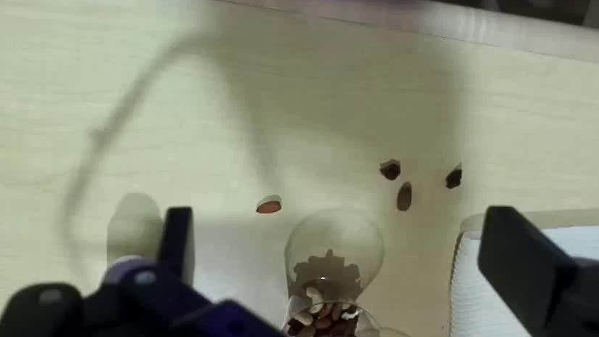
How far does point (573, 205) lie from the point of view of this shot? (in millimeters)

approximately 499 mm

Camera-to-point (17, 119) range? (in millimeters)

approximately 420 mm

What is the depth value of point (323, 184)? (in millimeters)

approximately 466 mm

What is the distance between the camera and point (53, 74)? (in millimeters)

approximately 414 mm

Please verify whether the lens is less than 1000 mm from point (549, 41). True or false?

true

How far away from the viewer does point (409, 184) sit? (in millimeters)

approximately 474 mm

